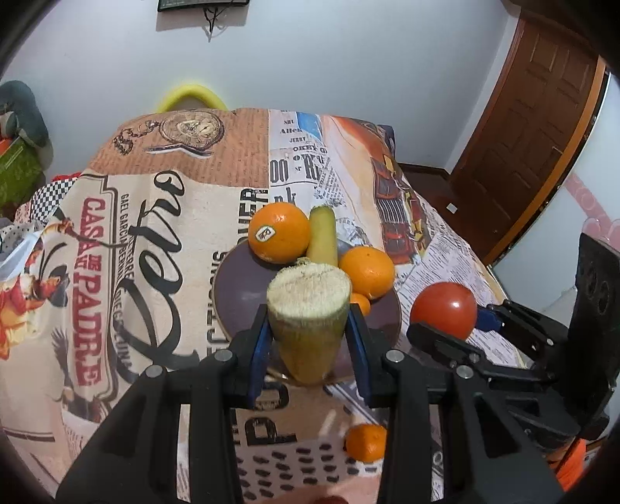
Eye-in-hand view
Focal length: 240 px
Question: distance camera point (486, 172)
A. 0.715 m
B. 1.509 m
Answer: B

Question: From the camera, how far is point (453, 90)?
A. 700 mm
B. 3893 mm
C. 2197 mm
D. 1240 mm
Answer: D

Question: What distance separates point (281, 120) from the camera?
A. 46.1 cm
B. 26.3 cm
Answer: A

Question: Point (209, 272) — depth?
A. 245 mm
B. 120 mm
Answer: A

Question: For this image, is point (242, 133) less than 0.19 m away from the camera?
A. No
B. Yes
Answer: A

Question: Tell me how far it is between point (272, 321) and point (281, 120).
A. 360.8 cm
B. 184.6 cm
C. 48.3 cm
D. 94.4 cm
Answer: C

